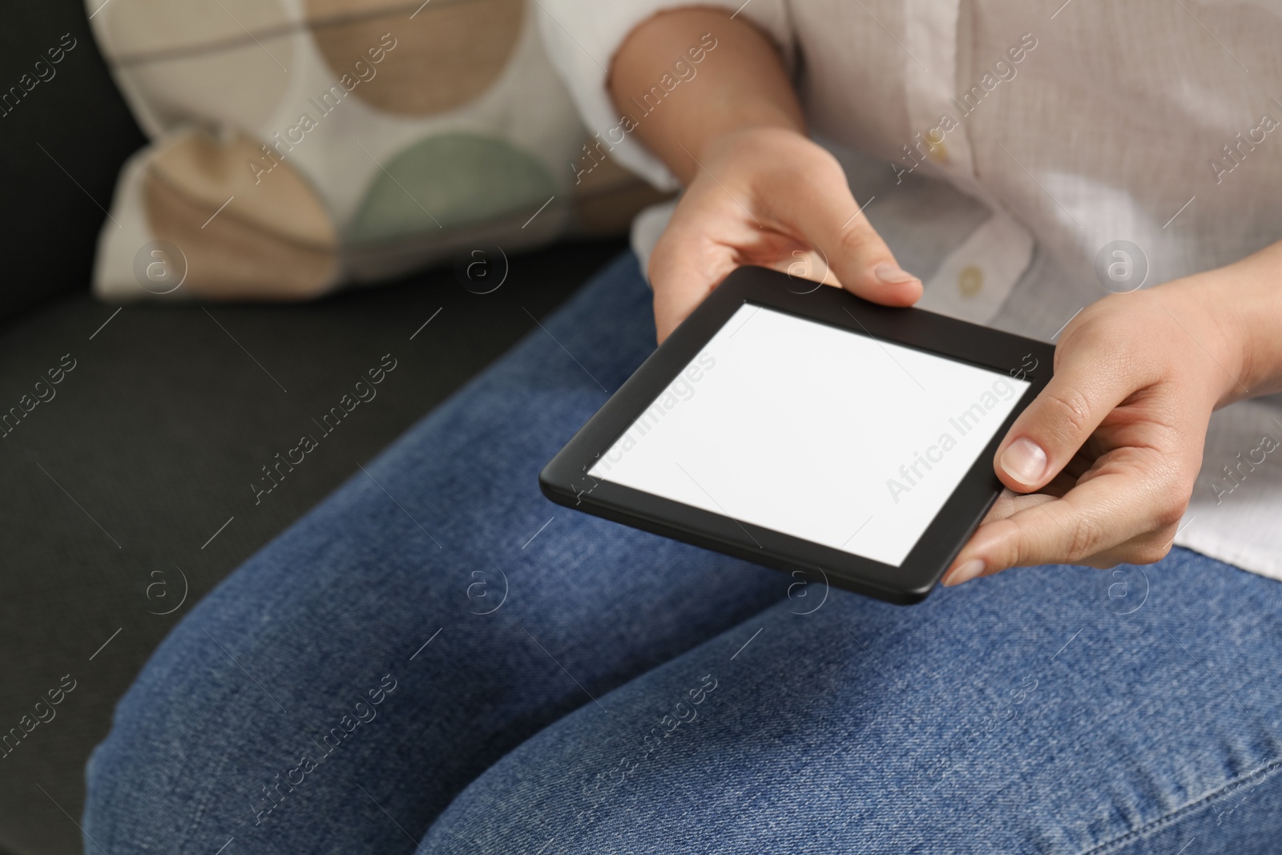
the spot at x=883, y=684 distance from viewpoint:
48.1cm
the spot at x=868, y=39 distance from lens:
55.7cm
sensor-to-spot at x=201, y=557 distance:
64.8cm
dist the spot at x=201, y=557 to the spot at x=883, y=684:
32.0cm
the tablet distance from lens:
46.3cm
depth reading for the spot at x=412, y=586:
54.6cm
